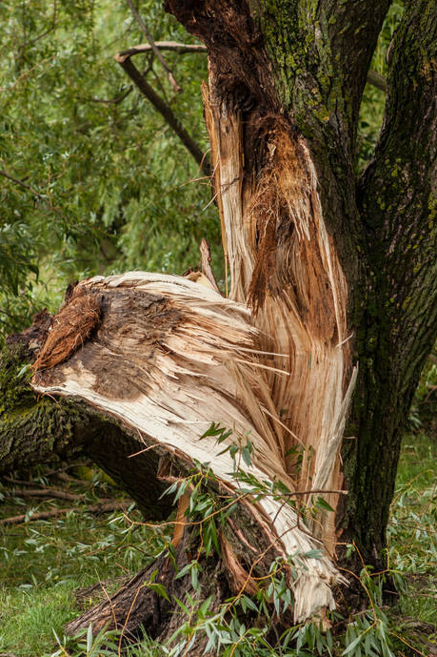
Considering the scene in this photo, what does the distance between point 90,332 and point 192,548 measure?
97 cm

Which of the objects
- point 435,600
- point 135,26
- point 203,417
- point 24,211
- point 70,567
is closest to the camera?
point 203,417

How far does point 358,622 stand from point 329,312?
1.15m

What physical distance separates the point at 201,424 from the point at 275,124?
3.87 feet

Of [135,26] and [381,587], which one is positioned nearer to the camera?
[381,587]

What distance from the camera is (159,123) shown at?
9.54m

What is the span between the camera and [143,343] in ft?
11.7

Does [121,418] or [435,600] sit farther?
[435,600]

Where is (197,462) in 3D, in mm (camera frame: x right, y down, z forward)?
(-76, 485, 3227)

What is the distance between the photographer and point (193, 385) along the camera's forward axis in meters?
3.46

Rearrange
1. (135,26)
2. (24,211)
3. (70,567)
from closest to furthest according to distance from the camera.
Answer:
(70,567), (24,211), (135,26)

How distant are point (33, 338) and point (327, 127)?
5.50 feet

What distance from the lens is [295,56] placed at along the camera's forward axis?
3.43 meters

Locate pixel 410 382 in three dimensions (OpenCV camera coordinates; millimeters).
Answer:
(771, 218, 3622)

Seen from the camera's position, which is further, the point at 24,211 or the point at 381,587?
the point at 24,211

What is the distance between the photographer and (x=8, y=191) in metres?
6.39

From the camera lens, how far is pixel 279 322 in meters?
3.62

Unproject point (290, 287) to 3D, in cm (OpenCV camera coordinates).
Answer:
(29, -16, 359)

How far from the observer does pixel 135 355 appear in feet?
11.7

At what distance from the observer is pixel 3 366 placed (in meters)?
4.41

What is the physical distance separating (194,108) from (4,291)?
353 cm

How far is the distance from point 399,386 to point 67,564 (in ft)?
7.71

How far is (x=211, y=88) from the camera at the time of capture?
3.65 m
